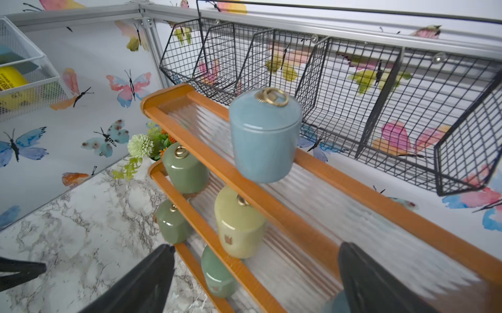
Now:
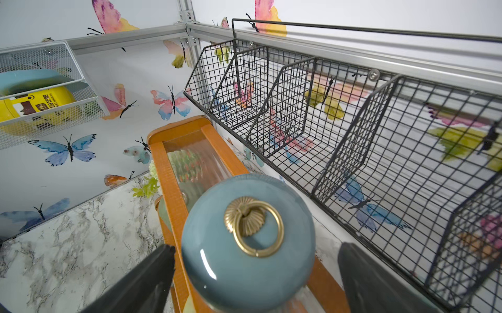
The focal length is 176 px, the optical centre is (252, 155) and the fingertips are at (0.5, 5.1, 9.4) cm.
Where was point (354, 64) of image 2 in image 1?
[302, 31]
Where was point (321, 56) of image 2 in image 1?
[278, 28]
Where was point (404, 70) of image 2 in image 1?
[331, 33]
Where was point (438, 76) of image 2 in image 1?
[349, 35]
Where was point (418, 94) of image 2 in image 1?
[340, 48]
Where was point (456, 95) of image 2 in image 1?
[359, 46]
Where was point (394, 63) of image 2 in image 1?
[325, 28]
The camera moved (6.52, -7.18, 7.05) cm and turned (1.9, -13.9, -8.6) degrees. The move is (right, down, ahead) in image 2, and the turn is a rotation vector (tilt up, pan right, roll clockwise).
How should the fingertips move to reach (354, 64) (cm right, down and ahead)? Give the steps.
In image 1: (302, 31)
Lens distortion: small, but non-square pixels can throw off triangulation
Estimated depth ≈ 22.8 cm
Right of the camera ≈ 13.3 cm
Down from the camera ≈ -11.1 cm
From the fingertips = (right, down, depth) − fingertips = (13.3, -11.1, 22.8) − (0.5, 5.1, 9.4) = (12.8, -16.2, 13.4) cm
Between the fingers? no
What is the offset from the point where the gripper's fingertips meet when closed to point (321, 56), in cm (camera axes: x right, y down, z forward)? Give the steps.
In image 1: (278, 28)
Lens distortion: small, but non-square pixels can throw off triangulation
Estimated depth ≈ 25.8 cm
Right of the camera ≈ 10.2 cm
Down from the camera ≈ -13.5 cm
From the fingertips = (right, down, depth) − fingertips = (10.2, -13.5, 25.8) − (0.5, 5.1, 9.4) = (9.7, -18.6, 16.4) cm
Between the fingers? no
